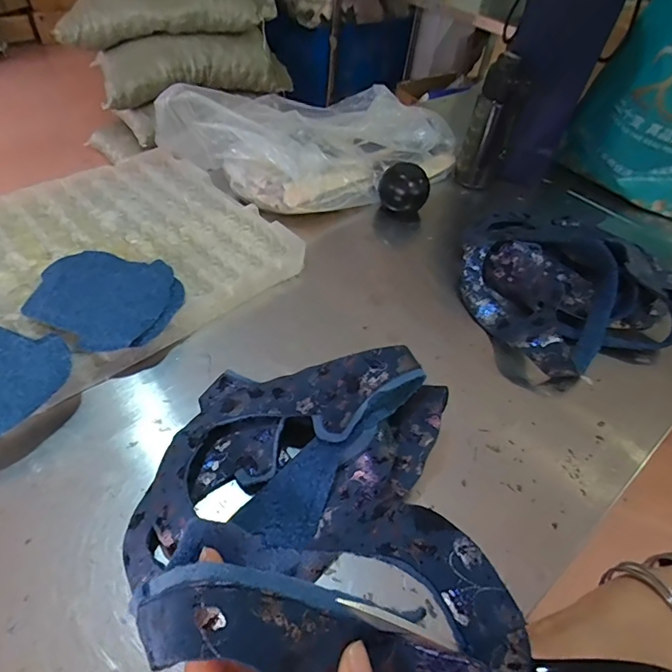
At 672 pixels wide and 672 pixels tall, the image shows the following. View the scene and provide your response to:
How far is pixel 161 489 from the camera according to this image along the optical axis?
0.384 m

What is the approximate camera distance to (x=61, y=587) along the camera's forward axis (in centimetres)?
35.2

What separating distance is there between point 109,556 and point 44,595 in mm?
49

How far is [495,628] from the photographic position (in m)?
0.197

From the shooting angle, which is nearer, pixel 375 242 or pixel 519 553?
pixel 519 553

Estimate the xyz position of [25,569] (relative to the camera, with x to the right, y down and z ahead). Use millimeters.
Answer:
(-248, 187, 358)

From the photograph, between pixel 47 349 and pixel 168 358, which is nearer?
pixel 47 349

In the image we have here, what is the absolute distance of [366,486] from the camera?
0.391m

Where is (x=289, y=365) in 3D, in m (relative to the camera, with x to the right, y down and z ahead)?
(-0.055, 0.035, 0.527)

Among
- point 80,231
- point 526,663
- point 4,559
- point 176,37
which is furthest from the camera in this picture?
point 176,37

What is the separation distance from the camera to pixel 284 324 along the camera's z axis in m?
0.567

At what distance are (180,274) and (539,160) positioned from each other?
0.742 m

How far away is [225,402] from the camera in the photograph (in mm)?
445

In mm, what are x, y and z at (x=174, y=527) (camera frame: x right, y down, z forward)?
(-129, 153, 358)

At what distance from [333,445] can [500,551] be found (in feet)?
0.579

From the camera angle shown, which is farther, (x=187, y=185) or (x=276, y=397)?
(x=187, y=185)

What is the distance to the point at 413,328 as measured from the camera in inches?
22.50

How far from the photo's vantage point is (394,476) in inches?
16.14

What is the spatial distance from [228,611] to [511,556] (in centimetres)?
32.6

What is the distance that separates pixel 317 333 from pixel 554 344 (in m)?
0.285

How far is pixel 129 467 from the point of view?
16.48 inches

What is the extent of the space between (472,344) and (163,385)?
0.376m

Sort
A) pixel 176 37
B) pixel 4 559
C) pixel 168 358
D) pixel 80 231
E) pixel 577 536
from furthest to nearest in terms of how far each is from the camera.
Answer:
pixel 176 37 → pixel 80 231 → pixel 168 358 → pixel 577 536 → pixel 4 559
